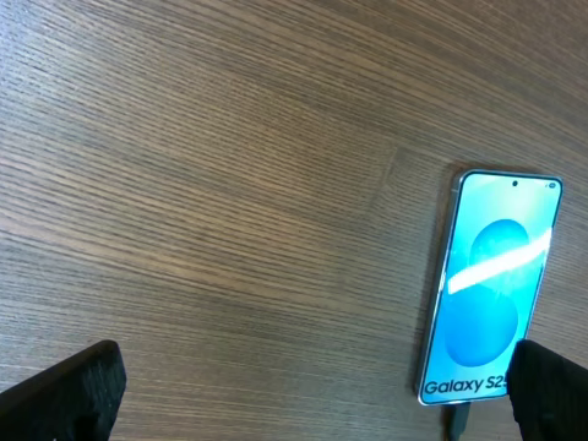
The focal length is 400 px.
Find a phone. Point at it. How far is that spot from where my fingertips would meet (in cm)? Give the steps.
Where the fingertips would meet: at (315, 362), depth ≈ 9.5 cm
Phone: at (505, 212), depth ≈ 22.3 cm
Ahead = object depth - fingertip depth = 22.3 - 9.5 = 12.8 cm
Right of the fingertips ≈ 10.6 cm
Down from the fingertips ≈ -3.9 cm
Total distance = sqrt(ahead^2 + right^2 + down^2) = sqrt(12.8^2 + 10.6^2 + (-3.9)^2) = 17.1 cm
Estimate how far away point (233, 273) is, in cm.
19.7
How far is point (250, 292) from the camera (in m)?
0.202
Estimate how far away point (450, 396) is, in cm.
24.6
